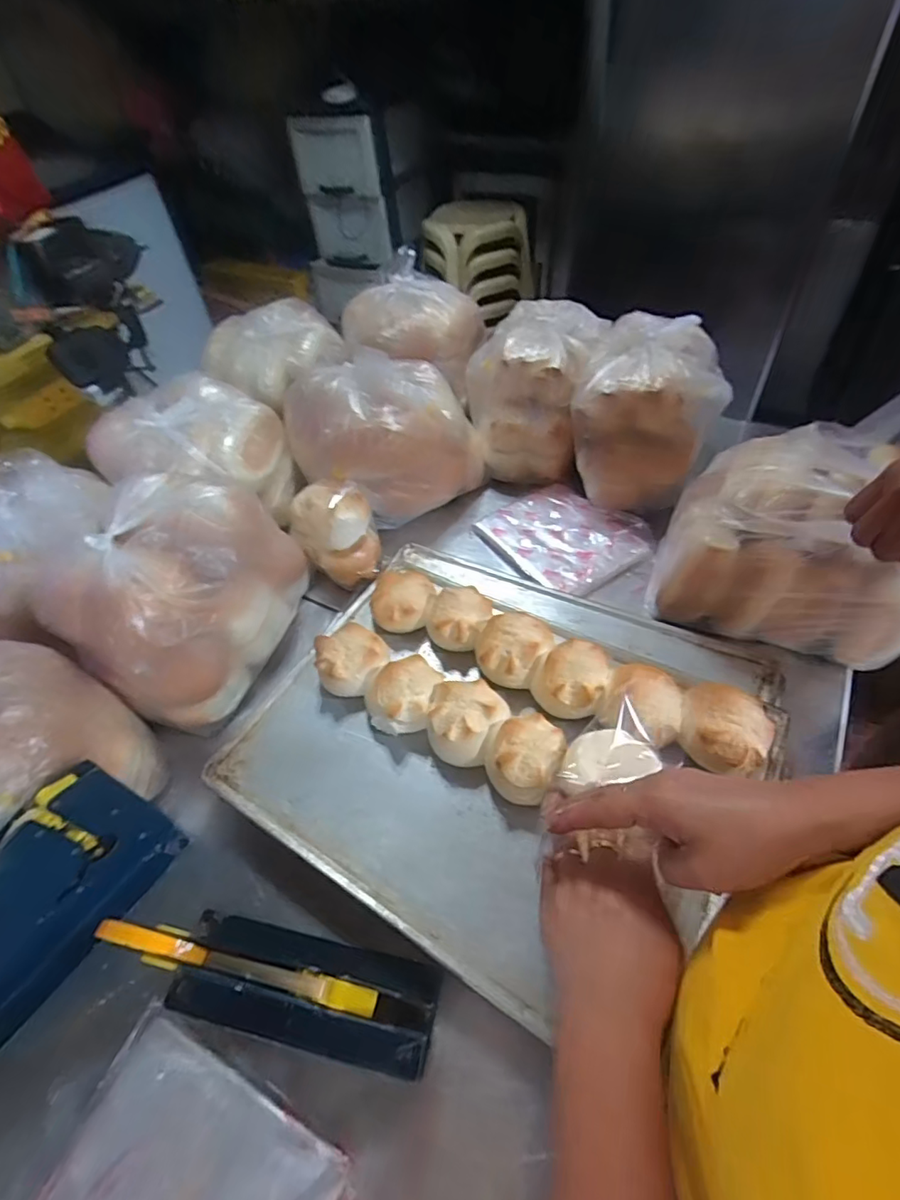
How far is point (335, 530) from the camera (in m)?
0.638
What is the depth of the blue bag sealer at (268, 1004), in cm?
39.3
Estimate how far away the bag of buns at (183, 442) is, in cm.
75.4
